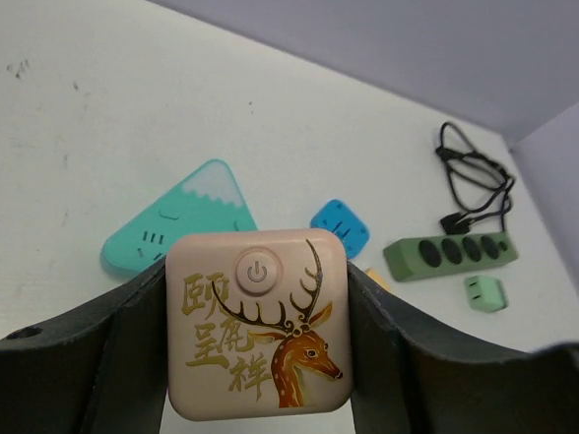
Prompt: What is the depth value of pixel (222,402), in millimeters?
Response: 110 mm

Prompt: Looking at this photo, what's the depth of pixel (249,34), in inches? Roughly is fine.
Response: 22 in

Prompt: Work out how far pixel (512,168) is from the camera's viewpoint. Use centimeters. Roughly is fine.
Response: 80 cm

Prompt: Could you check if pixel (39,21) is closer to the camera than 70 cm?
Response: Yes

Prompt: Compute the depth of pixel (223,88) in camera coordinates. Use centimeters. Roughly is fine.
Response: 48 cm

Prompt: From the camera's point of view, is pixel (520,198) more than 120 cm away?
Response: No

